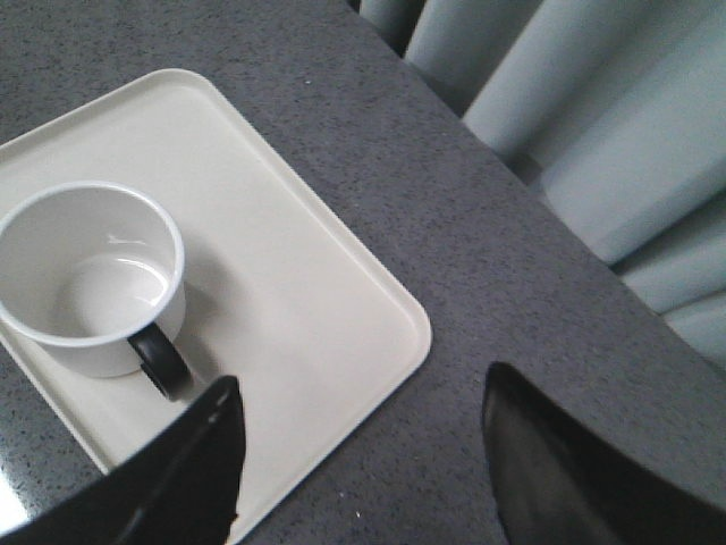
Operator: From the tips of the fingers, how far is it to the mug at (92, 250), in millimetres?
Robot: 294
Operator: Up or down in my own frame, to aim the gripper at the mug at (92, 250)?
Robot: down
